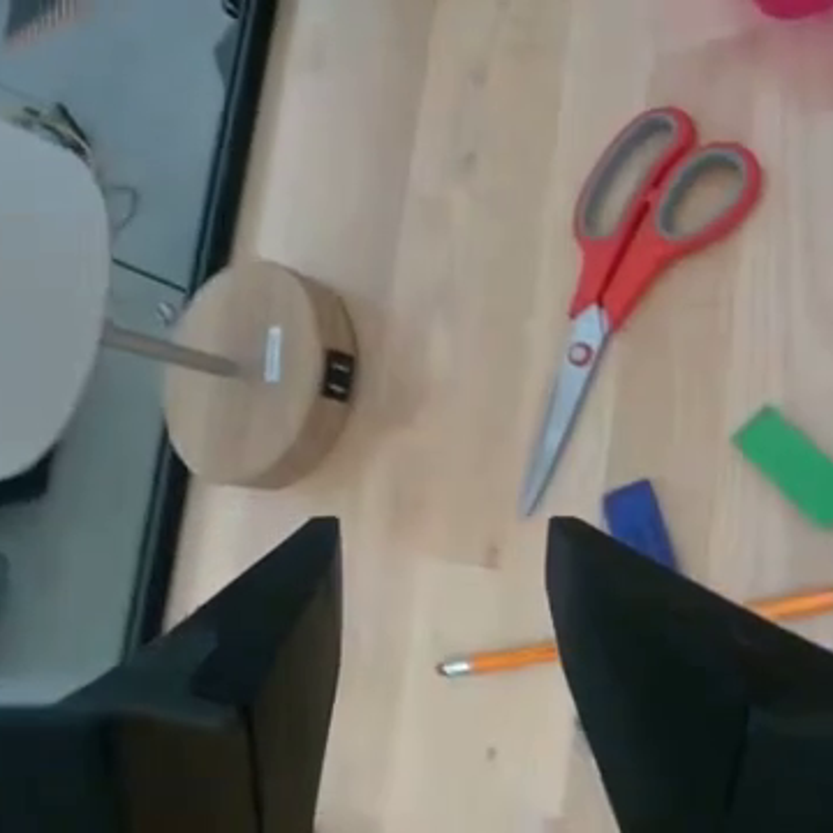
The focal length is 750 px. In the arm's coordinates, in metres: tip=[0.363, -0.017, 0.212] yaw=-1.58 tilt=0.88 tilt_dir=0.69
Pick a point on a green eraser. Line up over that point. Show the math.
Green eraser: pixel (785, 454)
Where the gripper would land: (772, 605)
Offset right in the image ≈ 0.014 m
Offset up in the image ≈ 0.054 m
Image right, in the arm's axes = (cos(yaw), sin(yaw)) = (cos(-1.58), sin(-1.58)) = (-0.009, -1.000)
Image up, in the arm's axes = (-sin(yaw), cos(yaw)) = (1.000, -0.009)
Move = offset right × image right + offset up × image up = 0.014 × (-0.009, -1.000) + 0.054 × (1.000, -0.009) = (0.054, -0.014) m
New position = tip + move = (0.363, -0.017) + (0.054, -0.014) = (0.417, -0.031) m
Length of the move = √(0.054² + (-0.014)²) = 0.056 m
Already lined up (within 0.02 m)? 0.056 ≥ 0.02, so no
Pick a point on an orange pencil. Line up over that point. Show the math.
Orange pencil: pixel (813, 602)
Where the gripper would land: (772, 605)
Offset right in the image ≈ 0.015 m
Offset up in the image ≈ 0.000 m
Image right, in the arm's axes = (cos(yaw), sin(yaw)) = (cos(-1.58), sin(-1.58)) = (-0.009, -1.000)
Image up, in the arm's axes = (-sin(yaw), cos(yaw)) = (1.000, -0.009)
Move = offset right × image right + offset up × image up = 0.015 × (-0.009, -1.000) + 0.000 × (1.000, -0.009) = (0.000, -0.015) m
New position = tip + move = (0.363, -0.017) + (0.000, -0.015) = (0.363, -0.032) m
Length of the move = √(0.000² + (-0.015)²) = 0.015 m
Already lined up (within 0.02 m)? 0.015 < 0.02, so yes
